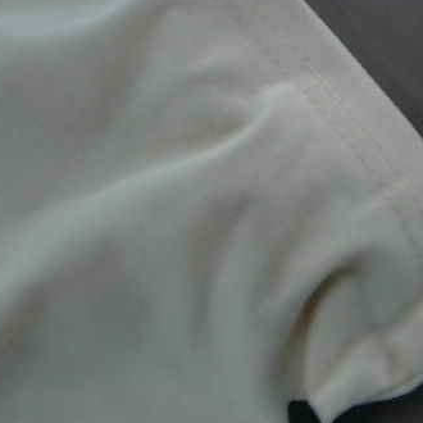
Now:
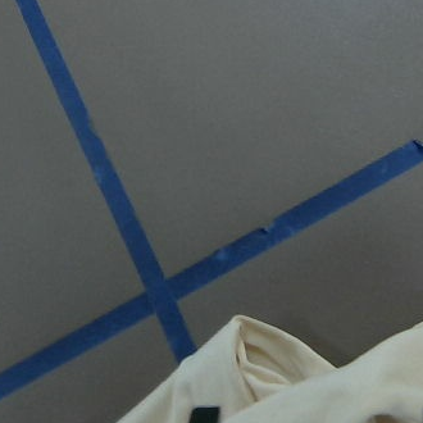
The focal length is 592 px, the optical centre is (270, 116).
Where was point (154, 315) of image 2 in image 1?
out of view
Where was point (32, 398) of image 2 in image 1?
out of view
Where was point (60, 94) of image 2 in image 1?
out of view
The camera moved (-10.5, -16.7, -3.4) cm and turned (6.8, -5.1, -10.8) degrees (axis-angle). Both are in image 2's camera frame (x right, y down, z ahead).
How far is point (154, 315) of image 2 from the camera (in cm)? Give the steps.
Same point in image 1: out of view, so can't triangulate
Estimated depth ≈ 25.4 cm
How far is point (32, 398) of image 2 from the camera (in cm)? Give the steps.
Same point in image 1: out of view, so can't triangulate
Estimated depth ≈ 25.5 cm
